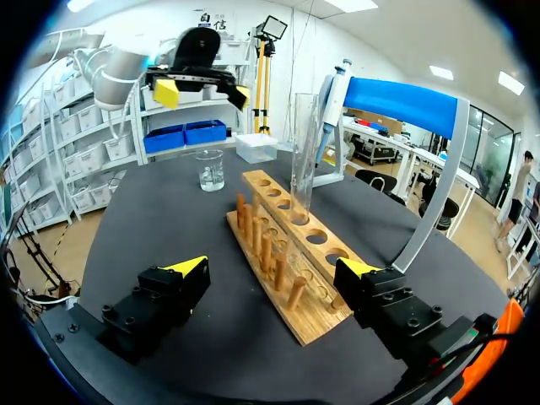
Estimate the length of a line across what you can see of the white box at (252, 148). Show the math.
Physical size ≈ 13.8 cm
Opposite edges: (236, 148), (277, 148)
Apparent size = 277 - 236 = 41 px
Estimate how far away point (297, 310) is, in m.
0.162
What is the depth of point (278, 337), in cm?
14.5
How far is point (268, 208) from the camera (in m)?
0.212
